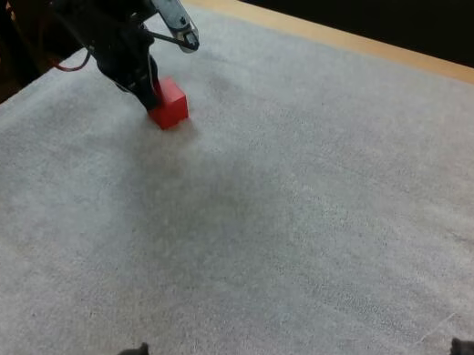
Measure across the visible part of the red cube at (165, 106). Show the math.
Physical size ~ 5.2 cm
Edge pixels: (151, 119), (182, 91)
Apparent size = sqrt((182 - 151)**2 + (119 - 91)**2) = 42 px
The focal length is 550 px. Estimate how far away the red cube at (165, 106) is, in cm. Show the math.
Distance from the camera = focal length * physical size / apparent size = 550 * 5.2 / 42 = 68.1 cm
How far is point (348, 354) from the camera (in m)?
0.47
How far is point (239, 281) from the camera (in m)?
0.53
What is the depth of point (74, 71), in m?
0.80
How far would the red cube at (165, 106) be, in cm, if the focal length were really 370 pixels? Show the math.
Distance from the camera = focal length * physical size / apparent size = 370 * 5.2 / 42 = 45.8 cm
